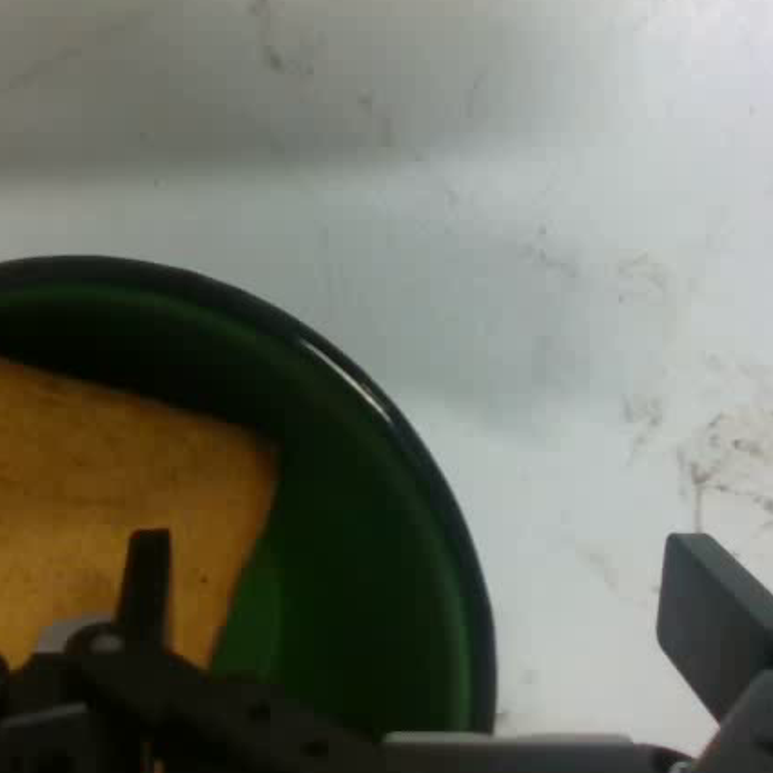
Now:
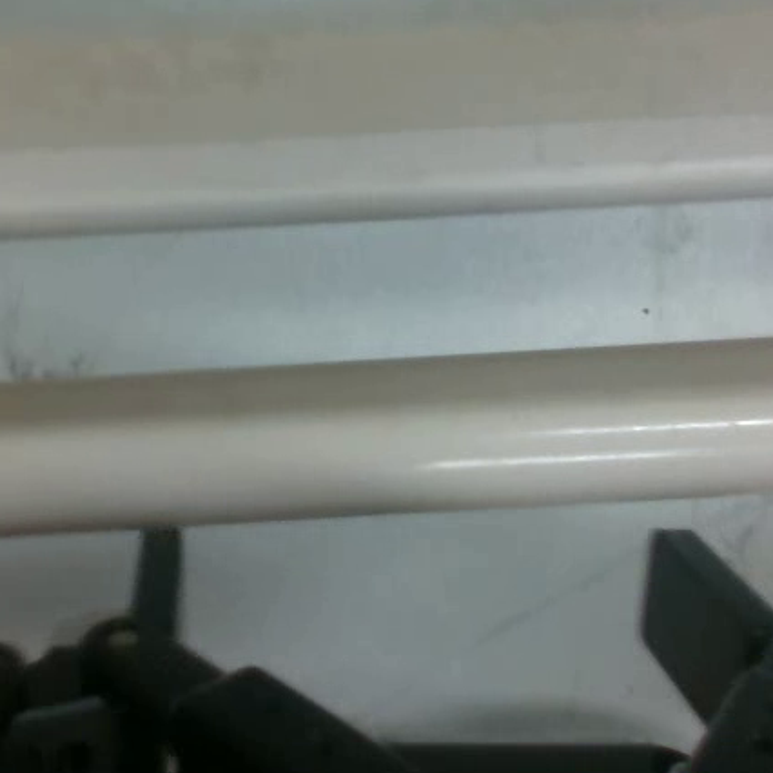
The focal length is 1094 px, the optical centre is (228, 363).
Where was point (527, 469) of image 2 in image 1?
out of view
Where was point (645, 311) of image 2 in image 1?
out of view
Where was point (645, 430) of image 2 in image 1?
out of view
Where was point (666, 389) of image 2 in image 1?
out of view
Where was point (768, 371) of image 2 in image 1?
out of view
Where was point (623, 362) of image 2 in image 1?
out of view
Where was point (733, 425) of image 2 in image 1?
out of view
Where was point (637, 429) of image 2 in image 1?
out of view
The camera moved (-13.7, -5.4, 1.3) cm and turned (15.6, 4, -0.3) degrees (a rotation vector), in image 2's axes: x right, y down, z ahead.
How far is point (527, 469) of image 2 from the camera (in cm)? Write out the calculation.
Match in image 1: out of view, so can't triangulate
Estimated depth ≈ 13.8 cm
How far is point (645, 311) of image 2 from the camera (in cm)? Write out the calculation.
Match in image 1: out of view, so can't triangulate
Estimated depth ≈ 28.3 cm
